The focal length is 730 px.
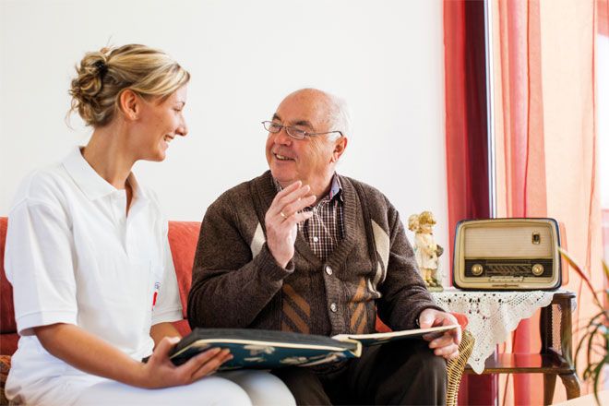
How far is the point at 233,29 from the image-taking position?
284cm

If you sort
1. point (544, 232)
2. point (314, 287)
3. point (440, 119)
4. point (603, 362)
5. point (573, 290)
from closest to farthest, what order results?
point (603, 362), point (314, 287), point (544, 232), point (573, 290), point (440, 119)

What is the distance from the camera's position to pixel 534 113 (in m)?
3.19

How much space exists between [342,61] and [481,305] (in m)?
1.30

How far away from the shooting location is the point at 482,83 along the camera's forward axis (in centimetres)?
351

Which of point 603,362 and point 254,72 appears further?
point 254,72

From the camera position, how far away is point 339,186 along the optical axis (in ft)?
6.45

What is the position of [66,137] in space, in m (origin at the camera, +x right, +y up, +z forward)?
(-0.78, 0.22, 2.40)

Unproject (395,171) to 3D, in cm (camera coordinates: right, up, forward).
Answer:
(41, 14, 333)

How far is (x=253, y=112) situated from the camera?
2.87 m

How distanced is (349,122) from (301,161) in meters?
0.22

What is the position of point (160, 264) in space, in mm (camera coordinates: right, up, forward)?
(-318, -135, 1616)

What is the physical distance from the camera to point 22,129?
2305 mm

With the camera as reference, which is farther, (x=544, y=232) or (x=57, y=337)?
(x=544, y=232)

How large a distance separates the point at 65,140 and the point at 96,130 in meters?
0.95

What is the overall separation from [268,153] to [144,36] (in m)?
0.93

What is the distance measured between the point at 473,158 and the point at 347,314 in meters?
1.91

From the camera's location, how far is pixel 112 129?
4.92 ft

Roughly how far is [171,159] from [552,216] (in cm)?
162

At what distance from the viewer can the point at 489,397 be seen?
331 centimetres

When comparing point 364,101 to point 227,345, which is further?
point 364,101

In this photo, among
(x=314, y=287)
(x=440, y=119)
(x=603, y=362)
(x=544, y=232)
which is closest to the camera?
(x=603, y=362)

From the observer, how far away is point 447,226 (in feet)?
11.5
